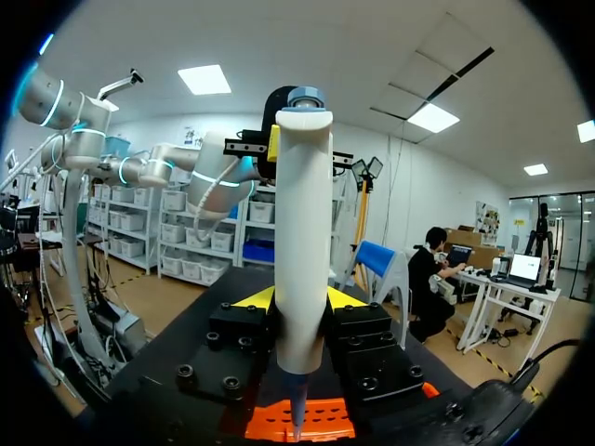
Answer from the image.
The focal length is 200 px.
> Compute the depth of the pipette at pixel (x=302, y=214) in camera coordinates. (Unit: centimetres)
7.8
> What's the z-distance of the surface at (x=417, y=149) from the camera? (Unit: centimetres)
290.5
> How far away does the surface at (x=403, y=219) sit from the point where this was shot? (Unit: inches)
112.5
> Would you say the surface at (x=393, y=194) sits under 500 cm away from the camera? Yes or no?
Yes.
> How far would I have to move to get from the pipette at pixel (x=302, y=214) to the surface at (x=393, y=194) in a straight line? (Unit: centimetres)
315.4
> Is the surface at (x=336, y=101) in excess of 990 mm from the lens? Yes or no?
Yes.
